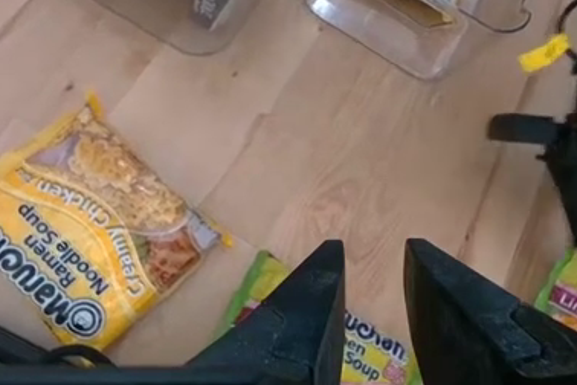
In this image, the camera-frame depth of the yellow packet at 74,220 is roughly 29.2 cm.
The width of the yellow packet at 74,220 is 12.9 cm.
